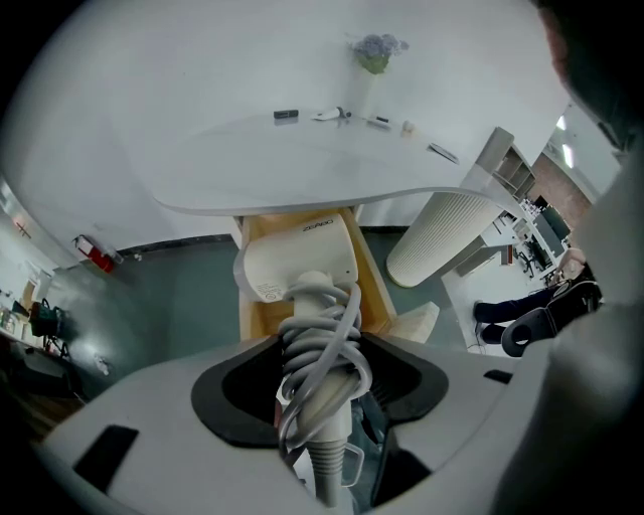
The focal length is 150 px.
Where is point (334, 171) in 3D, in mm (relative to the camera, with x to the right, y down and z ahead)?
(15, -100, 158)

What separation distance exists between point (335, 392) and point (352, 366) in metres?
0.02

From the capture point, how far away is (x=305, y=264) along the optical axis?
0.391 ft

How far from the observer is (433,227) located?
58.7 centimetres

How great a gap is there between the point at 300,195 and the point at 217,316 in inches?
33.87

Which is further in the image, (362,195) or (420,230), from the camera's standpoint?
(420,230)

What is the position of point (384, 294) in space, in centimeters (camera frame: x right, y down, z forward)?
(10.0, 5.5, 22.5)

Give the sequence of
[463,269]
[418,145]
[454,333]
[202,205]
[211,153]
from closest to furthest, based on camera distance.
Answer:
[202,205] < [211,153] < [418,145] < [454,333] < [463,269]

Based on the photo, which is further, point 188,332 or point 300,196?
point 188,332

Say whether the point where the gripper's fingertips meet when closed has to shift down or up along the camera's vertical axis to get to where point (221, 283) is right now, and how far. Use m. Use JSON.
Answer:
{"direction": "down", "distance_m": 0.086}

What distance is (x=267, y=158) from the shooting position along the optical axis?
16.9 cm

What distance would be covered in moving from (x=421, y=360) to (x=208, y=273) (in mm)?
1058

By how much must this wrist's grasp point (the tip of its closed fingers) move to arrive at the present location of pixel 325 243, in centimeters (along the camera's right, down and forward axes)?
(-0.4, -6.6, 0.9)

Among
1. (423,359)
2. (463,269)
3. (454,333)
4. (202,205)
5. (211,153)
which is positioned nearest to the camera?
(423,359)

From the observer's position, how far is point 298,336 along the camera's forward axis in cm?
9.9

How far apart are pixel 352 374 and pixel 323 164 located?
8.27 inches

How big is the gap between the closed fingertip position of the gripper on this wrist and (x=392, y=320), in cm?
13.5

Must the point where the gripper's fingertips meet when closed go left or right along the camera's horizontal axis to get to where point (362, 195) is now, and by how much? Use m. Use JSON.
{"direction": "right", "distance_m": 0.032}

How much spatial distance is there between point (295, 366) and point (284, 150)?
0.25 metres

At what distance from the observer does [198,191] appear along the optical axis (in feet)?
0.41

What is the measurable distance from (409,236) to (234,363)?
0.89m

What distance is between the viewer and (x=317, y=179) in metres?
0.14

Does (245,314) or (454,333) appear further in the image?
(454,333)

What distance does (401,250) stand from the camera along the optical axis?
0.82 m

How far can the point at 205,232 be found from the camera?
865mm

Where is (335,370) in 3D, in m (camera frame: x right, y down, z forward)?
(0.010, 0.075, 0.089)

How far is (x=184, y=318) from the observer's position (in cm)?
65.6
